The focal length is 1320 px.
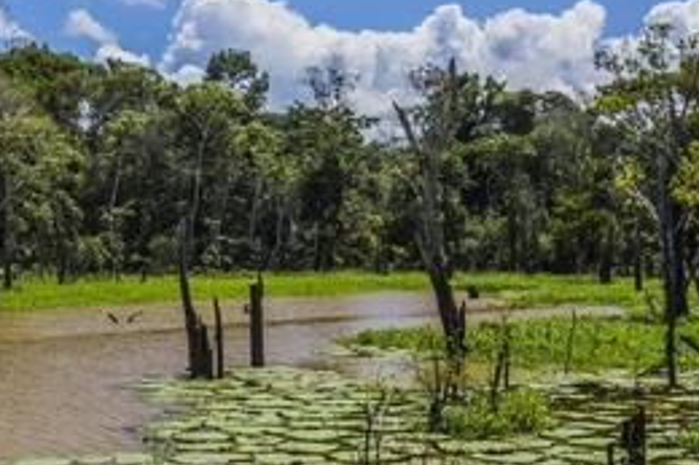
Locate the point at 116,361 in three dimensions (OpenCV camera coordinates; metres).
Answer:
(-4.33, 2.41, 24.28)

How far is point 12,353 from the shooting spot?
2572 cm

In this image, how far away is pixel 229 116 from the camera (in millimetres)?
59423

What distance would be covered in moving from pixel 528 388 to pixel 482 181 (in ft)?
189

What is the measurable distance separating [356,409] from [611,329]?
516 inches

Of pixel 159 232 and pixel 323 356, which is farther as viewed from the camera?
pixel 159 232

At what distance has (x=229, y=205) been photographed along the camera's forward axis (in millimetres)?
63621

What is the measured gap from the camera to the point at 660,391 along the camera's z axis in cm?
1827

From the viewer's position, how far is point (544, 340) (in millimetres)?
25623

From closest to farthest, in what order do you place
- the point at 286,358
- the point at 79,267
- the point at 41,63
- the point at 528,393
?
the point at 528,393
the point at 286,358
the point at 79,267
the point at 41,63

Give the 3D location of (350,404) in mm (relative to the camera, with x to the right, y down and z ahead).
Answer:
(4, 2192, 16910)

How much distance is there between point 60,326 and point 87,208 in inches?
1014

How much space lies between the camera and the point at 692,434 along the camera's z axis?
45.7 feet

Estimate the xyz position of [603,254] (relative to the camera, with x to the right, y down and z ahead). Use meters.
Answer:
(10.81, 0.92, 58.20)

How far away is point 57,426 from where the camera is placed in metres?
15.7

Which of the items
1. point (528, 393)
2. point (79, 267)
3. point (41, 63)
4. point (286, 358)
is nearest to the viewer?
point (528, 393)

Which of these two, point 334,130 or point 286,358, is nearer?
point 286,358

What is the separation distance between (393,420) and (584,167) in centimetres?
4433

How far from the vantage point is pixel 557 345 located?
24771 millimetres

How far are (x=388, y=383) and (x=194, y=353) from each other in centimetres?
307

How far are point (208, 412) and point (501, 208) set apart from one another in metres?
58.2

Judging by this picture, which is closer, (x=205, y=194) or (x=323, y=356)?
(x=323, y=356)

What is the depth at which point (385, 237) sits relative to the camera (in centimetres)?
6898
